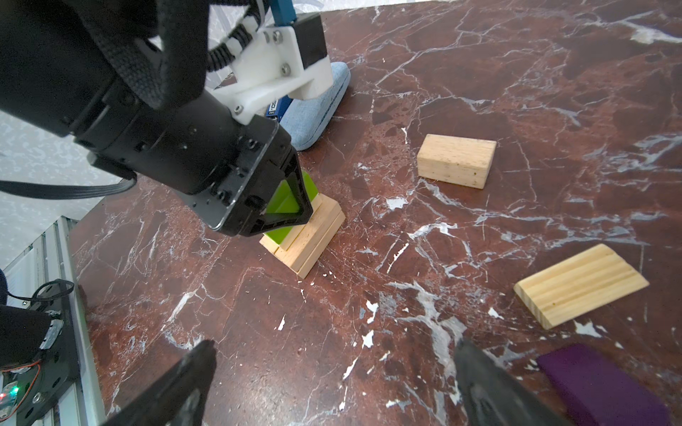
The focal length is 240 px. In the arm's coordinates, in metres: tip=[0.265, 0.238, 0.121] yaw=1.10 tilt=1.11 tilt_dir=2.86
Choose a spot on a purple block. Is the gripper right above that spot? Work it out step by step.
Purple block: pixel (601, 387)
Where the gripper would land: (382, 371)
Error right in the image ≈ 0.119 m
Error up in the image ≈ -0.010 m
Image right, in the arm's axes = (cos(yaw), sin(yaw)) = (cos(1.10), sin(1.10)) = (0.454, 0.891)
Image up, in the arm's axes = (-sin(yaw), cos(yaw)) = (-0.891, 0.454)
Move = error right × image right + error up × image up = 0.119 × (0.454, 0.891) + (-0.010) × (-0.891, 0.454) = (0.063, 0.101) m
Goal = tip + move = (0.265, 0.238) + (0.063, 0.101) = (0.328, 0.339) m
Length of the move = √(0.063² + 0.101²) = 0.119 m
Lined up (within 0.02 m)? 0.119 ≥ 0.02, so no
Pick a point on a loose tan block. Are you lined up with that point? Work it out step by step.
Loose tan block: pixel (455, 160)
Where the gripper would land: (382, 371)
Error right in the image ≈ 0.091 m
Error up in the image ≈ 0.146 m
Image right, in the arm's axes = (cos(yaw), sin(yaw)) = (cos(1.10), sin(1.10)) = (0.454, 0.891)
Image up, in the arm's axes = (-sin(yaw), cos(yaw)) = (-0.891, 0.454)
Move = error right × image right + error up × image up = 0.091 × (0.454, 0.891) + 0.146 × (-0.891, 0.454) = (-0.089, 0.147) m
Goal = tip + move = (0.265, 0.238) + (-0.089, 0.147) = (0.176, 0.385) m
Length of the move = √((-0.089)² + 0.147²) = 0.172 m
Lined up (within 0.02 m)? 0.172 ≥ 0.02, so no
